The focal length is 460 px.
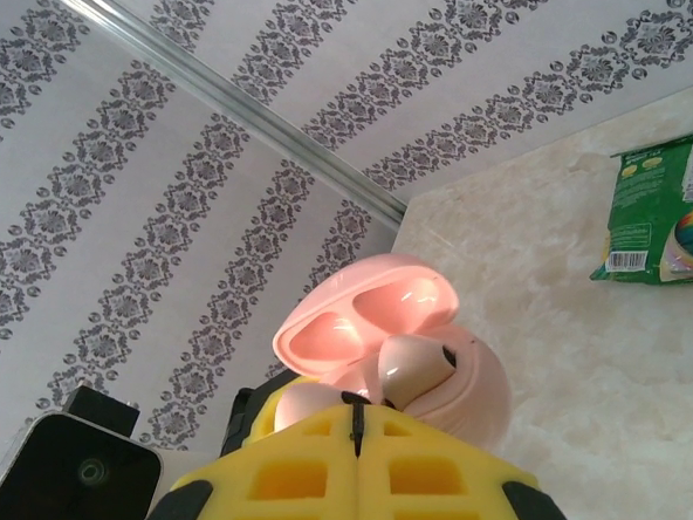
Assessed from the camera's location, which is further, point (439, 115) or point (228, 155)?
point (228, 155)

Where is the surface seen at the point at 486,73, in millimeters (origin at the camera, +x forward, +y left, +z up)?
(544, -168, 224)

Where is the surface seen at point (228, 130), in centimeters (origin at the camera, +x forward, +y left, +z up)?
(76.3, 19.4, 21.4)

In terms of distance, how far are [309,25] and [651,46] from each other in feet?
1.261

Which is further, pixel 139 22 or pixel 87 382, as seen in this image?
pixel 139 22

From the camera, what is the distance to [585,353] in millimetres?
413

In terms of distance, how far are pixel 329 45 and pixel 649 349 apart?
0.501 meters

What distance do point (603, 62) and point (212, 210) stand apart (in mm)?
563

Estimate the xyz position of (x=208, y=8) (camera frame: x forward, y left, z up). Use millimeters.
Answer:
(619, 186, 339)

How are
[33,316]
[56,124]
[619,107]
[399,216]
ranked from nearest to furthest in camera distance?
[619,107] < [33,316] < [56,124] < [399,216]

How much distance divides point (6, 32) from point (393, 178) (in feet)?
1.970

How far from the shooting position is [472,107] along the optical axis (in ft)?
1.971

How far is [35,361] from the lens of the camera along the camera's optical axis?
0.592 metres

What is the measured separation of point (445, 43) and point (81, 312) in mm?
580

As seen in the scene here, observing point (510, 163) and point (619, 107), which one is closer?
point (619, 107)

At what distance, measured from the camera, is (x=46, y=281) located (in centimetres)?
60.9

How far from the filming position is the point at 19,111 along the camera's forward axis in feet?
2.030

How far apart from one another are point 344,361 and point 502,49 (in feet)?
1.643

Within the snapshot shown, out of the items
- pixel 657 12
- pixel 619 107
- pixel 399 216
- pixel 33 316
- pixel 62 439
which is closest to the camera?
pixel 62 439

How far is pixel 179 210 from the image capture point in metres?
0.708

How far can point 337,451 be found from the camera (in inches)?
2.82

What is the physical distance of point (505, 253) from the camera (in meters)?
0.570

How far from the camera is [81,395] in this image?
155 millimetres
